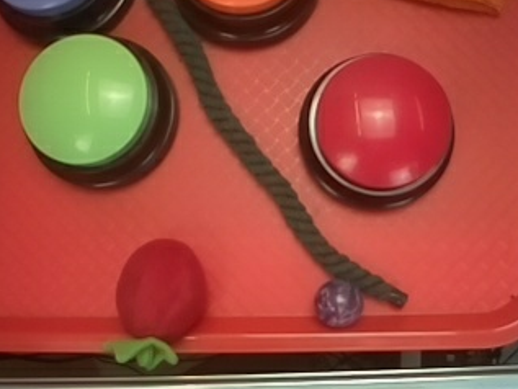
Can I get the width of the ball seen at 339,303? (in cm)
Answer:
2.5 centimeters wide.
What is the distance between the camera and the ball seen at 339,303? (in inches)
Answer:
About 11.2 inches from the camera.
